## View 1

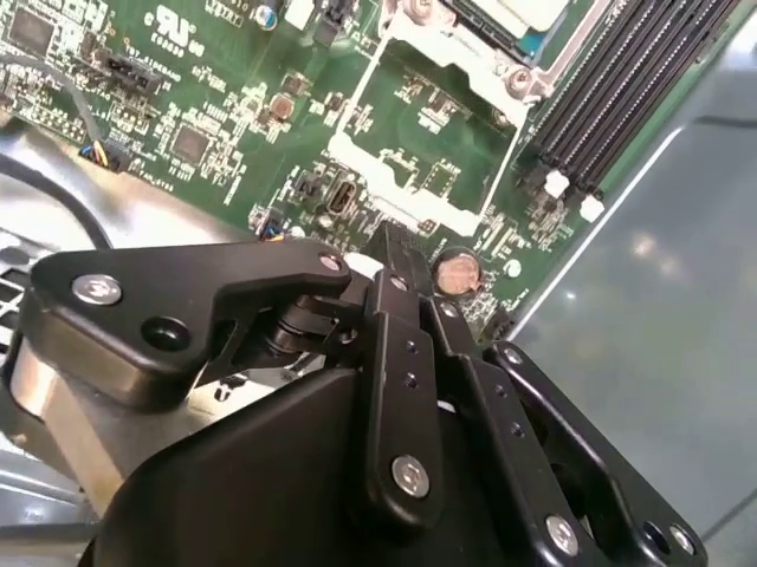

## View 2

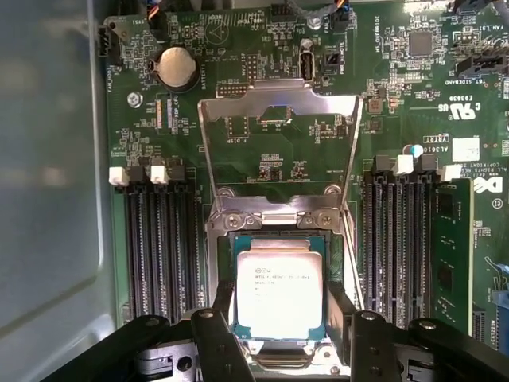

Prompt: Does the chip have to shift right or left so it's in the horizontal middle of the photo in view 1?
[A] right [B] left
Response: A

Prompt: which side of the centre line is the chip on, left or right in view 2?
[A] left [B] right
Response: B

